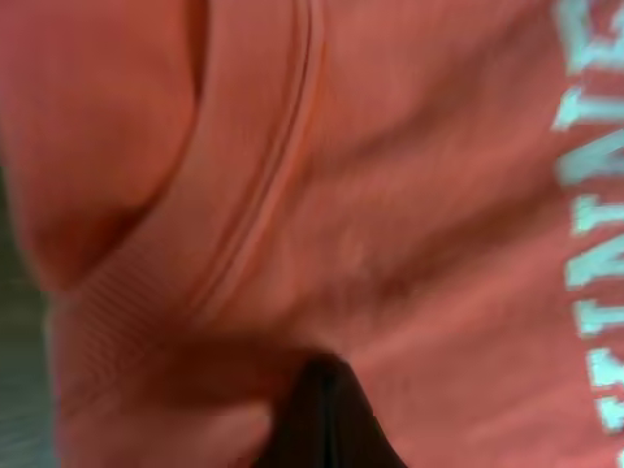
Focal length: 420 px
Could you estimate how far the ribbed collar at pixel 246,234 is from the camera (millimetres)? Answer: About 97 millimetres.
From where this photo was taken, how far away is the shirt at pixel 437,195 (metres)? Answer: It's about 0.102 metres away.
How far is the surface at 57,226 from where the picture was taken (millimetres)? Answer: About 93 millimetres.
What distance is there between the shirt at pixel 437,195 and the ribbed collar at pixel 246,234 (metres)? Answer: That's roughly 0.047 metres.
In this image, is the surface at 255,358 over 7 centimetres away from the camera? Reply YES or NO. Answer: YES
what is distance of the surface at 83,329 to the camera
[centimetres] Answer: Looks like 9.4 centimetres.
